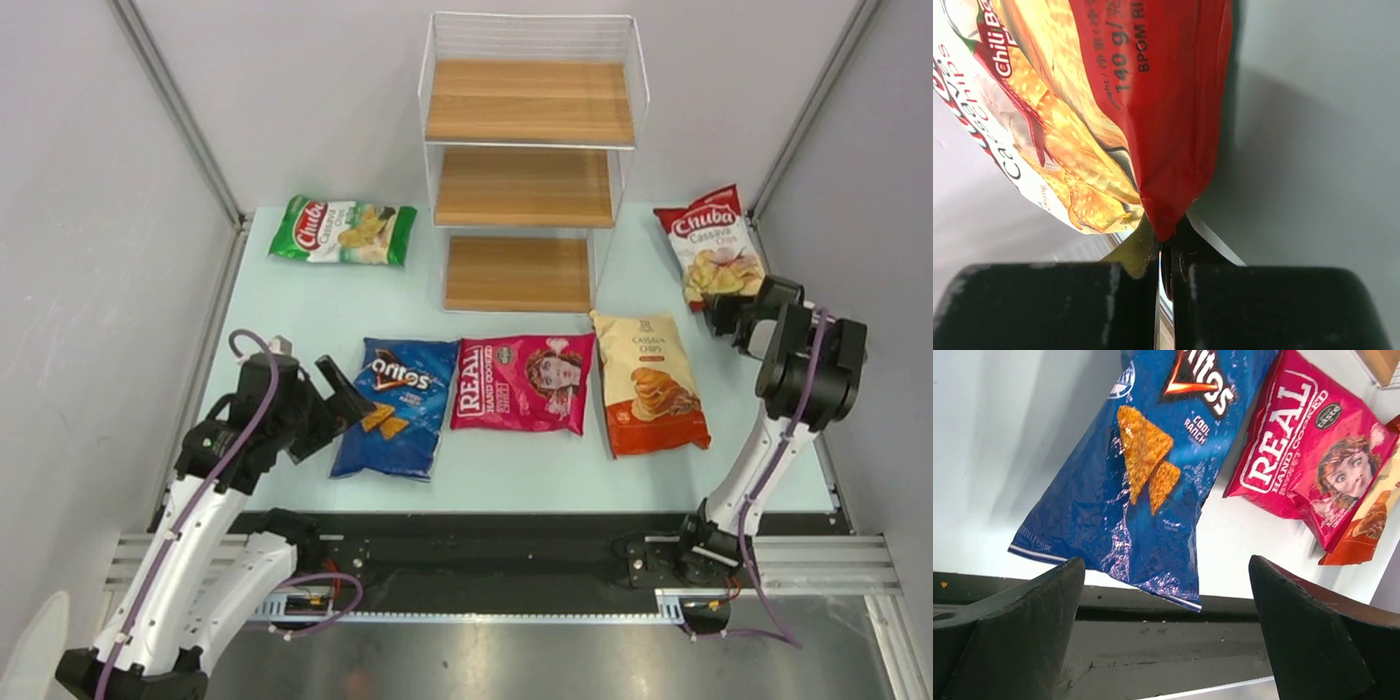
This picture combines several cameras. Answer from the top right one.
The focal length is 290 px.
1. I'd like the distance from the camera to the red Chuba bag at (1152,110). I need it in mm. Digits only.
76
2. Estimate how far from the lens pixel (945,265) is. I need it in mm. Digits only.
429
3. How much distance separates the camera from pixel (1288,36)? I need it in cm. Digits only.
6.9
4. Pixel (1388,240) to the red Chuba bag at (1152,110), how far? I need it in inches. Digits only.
2.7
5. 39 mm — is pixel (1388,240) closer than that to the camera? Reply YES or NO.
NO.
